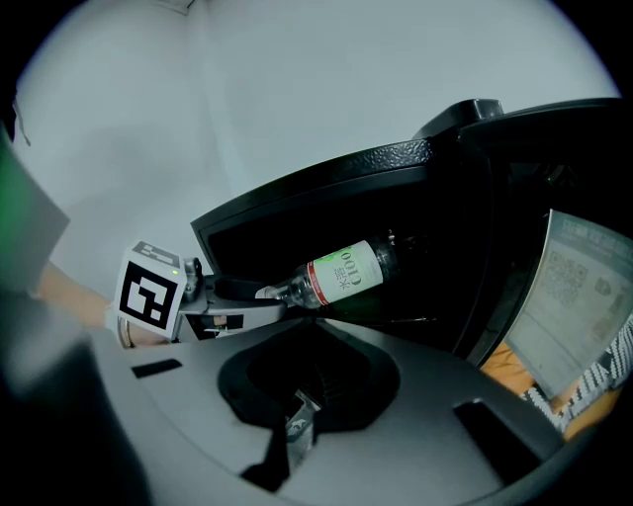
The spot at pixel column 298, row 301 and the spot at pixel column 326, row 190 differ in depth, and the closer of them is the spot at pixel column 326, row 190.
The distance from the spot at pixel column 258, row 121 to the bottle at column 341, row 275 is 58.7 centimetres.
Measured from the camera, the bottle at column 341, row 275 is 18.1 centimetres away.
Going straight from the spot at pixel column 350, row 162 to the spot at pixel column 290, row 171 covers 42.1 centimetres.
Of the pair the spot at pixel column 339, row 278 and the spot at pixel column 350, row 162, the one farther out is the spot at pixel column 339, row 278.
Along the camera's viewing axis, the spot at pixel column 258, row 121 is 41.4 centimetres out.
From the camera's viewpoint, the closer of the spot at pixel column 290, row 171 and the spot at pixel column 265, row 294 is the spot at pixel column 265, row 294.
